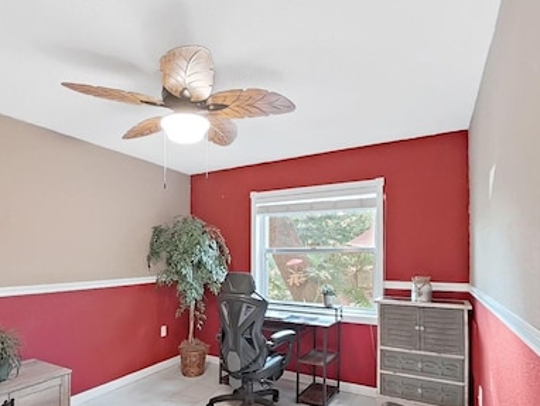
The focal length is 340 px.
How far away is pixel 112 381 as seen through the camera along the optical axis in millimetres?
2979

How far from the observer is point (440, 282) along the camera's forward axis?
2998mm

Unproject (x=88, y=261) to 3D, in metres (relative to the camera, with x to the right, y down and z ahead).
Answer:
(-1.69, 0.55, 2.98)

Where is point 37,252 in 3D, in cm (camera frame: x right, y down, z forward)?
(-190, 41, 260)

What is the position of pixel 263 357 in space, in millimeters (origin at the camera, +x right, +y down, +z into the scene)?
(-60, 1236, 2565)

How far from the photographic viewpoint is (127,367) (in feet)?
10.4

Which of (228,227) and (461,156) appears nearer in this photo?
(461,156)

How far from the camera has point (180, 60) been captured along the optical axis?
167 centimetres

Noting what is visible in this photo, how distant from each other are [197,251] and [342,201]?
156 centimetres

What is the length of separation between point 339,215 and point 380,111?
121 cm

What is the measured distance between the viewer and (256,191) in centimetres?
389

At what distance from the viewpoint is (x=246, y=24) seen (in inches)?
66.2

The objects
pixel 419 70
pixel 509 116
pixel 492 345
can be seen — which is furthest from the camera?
pixel 419 70

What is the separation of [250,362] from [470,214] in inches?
82.0

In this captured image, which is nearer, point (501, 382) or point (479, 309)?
point (501, 382)

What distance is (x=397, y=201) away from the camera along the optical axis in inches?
128

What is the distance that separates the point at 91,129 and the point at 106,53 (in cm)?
122

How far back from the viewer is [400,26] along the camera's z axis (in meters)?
1.75

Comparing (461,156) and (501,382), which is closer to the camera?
(501,382)

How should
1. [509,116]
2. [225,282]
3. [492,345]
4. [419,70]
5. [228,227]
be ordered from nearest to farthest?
[509,116]
[492,345]
[419,70]
[225,282]
[228,227]

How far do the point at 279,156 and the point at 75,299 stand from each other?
2.39m

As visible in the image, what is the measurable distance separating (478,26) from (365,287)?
227 centimetres

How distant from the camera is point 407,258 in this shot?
316cm
